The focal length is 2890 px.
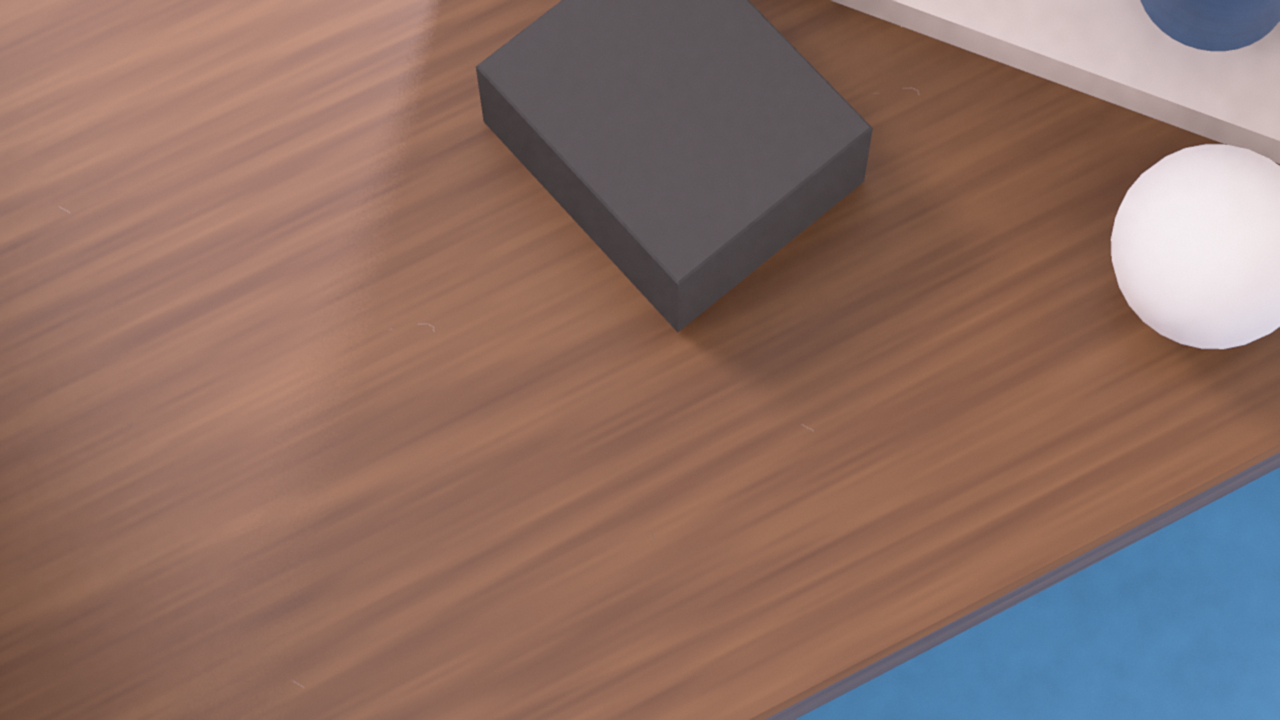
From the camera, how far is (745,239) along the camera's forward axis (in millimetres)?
942

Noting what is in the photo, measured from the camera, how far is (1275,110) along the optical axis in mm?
979

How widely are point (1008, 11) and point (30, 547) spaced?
37.6 centimetres

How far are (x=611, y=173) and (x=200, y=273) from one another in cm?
14.8

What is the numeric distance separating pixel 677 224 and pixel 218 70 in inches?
7.19

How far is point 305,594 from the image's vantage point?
3.090 ft

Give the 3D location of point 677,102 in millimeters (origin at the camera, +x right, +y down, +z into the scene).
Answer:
(12, -85, 950)

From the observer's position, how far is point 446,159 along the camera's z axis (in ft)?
3.259

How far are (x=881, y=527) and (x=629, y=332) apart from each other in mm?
107

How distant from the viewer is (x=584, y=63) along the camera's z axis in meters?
0.955

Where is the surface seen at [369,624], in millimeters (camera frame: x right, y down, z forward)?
(-88, 86, 938)

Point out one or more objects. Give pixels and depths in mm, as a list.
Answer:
- ball (1203,246): 912 mm

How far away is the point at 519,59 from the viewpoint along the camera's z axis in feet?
3.134

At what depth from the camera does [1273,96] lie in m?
0.981

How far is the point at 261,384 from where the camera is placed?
3.170 feet
